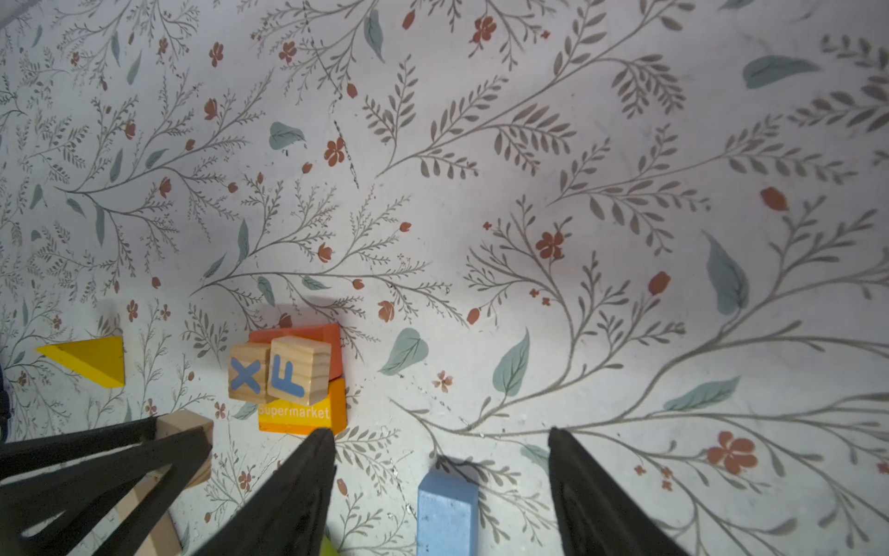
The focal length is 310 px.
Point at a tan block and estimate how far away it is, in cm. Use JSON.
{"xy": [251, 352], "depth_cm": 17.8}
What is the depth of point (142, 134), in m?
0.271
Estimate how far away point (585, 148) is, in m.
0.148
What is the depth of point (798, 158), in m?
0.121
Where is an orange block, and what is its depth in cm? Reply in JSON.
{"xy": [282, 415], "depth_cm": 18.8}
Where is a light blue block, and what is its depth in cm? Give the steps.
Pixel: (449, 496)
Edges: (417, 513), (477, 515)
Apparent size = √((477 − 417)² + (515 − 513)²) = 60 px
True size ≈ 3.1 cm
Depth = focal length × true size / apparent size = 310 × 3.1 / 60 = 16.0 cm
